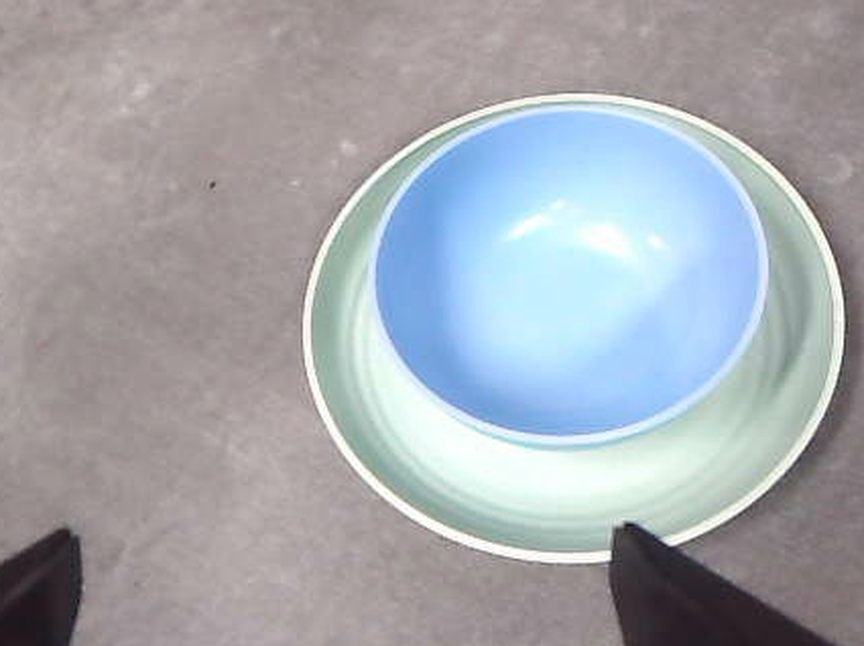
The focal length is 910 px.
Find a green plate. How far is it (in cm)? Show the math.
Position in the image: (499, 496)
Edge pixels: (311, 389), (833, 265)
Size in the image = sqrt((833 - 311)**2 + (389 - 265)**2) = 537 px
True size ~ 19.9 cm
Depth = focal length * true size / size in the image = 910 * 19.9 / 537 = 33.7 cm
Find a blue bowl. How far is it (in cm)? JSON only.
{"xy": [570, 267], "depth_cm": 38.7}
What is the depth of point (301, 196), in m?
0.435
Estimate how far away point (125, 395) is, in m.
0.408
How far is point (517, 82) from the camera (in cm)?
43.7
